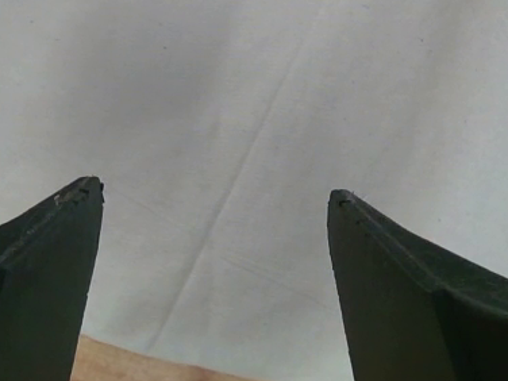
[request] fingertips to the cloth at column 229, row 10, forward component along the gripper's pointing direction only? Give it in mm.
[reply] Around 112 mm forward.
[request] Determine the left-right offset of the cloth at column 229, row 10 from the fingertips. Give it in mm.
[reply] Roughly 4 mm right for the cloth at column 229, row 10.
